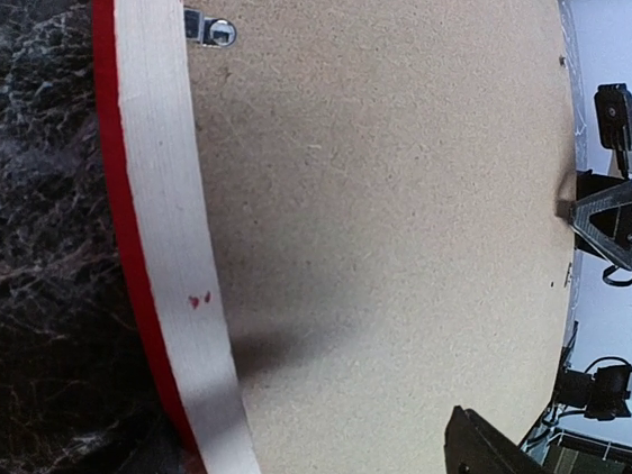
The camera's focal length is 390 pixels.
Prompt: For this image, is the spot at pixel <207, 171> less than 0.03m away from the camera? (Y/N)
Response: N.

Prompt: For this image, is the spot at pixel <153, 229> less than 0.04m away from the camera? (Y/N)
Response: N.

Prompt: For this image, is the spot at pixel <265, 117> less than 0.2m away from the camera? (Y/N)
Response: Y.

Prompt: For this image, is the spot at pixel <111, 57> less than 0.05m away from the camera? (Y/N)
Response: N.

